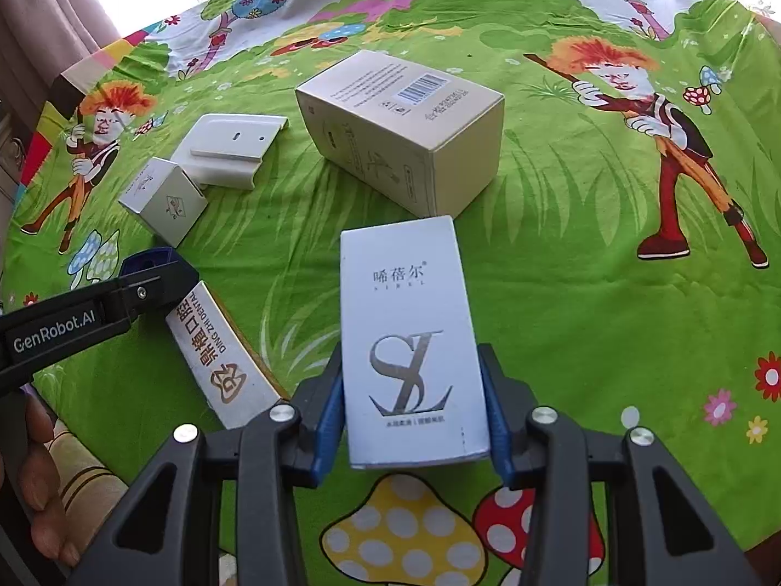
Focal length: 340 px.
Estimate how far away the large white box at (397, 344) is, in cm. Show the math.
Actual size ≈ 4.0 cm
Edges: (342, 351), (473, 336)
Size in pixels = √((473 - 342)² + (351 - 336)²) = 132 px
Depth = focal length × actual size / size in pixels = 340 × 4.0 / 132 = 10.3 cm
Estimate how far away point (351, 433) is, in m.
0.088
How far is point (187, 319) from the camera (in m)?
0.134
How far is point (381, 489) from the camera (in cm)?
10.8
